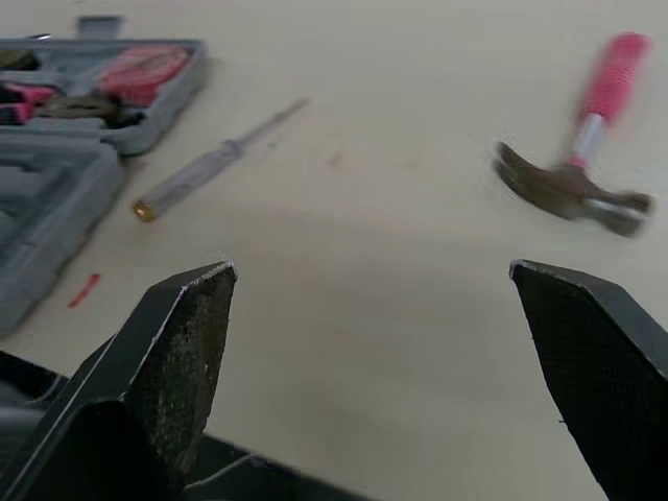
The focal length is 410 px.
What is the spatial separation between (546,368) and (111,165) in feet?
0.808

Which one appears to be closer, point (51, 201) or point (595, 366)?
point (595, 366)

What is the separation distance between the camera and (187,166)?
0.259 m

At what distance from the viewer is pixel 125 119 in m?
0.277

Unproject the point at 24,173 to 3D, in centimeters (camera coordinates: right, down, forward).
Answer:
(-18.4, -4.5, 24.2)

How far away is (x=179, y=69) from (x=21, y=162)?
0.402ft

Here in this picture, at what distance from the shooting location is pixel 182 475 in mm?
68

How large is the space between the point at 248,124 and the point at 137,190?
3.52 inches

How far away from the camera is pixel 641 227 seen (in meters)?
0.198

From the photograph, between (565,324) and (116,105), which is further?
(116,105)

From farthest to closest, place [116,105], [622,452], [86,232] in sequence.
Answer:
[116,105] > [86,232] > [622,452]

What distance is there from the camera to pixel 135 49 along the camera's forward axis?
32.5 cm

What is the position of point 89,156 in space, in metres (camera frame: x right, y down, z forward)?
(-0.148, -0.057, 0.247)

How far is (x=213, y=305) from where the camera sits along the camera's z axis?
0.282 feet

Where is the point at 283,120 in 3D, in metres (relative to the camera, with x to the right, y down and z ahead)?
(-0.036, -0.091, 0.289)

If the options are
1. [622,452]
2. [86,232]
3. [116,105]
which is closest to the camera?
[622,452]

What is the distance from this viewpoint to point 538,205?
0.709ft

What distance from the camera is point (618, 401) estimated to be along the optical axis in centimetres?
6.3

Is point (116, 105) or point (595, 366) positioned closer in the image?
point (595, 366)

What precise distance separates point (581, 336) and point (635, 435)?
0.69 inches

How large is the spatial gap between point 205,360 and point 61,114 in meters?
0.284

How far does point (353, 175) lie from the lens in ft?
0.804

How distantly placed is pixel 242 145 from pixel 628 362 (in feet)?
0.824
